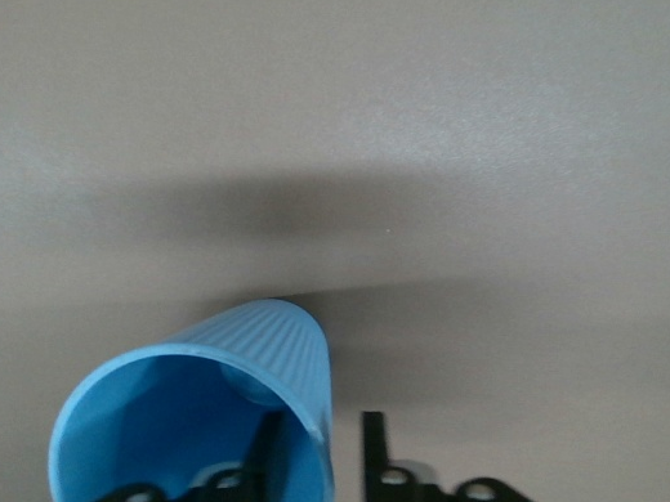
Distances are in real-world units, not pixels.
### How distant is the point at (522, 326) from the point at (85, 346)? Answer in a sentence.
The distance of the point at (85, 346) from the point at (522, 326) is about 21.5 centimeters.

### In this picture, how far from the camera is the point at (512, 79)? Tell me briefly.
The depth of the point at (512, 79) is 21.2 centimeters.

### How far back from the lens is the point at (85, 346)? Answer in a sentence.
The point at (85, 346) has a depth from the camera of 25.4 centimeters.

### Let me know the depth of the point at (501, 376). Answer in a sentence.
The point at (501, 376) lies at roughly 23.4 centimeters from the camera.

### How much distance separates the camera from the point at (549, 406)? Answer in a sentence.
The distance between the lens and the point at (549, 406) is 23.4 centimeters.

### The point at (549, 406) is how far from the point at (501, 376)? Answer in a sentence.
The Euclidean distance from the point at (501, 376) to the point at (549, 406) measures 2.8 centimeters.

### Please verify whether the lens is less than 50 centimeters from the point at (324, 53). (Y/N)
Y

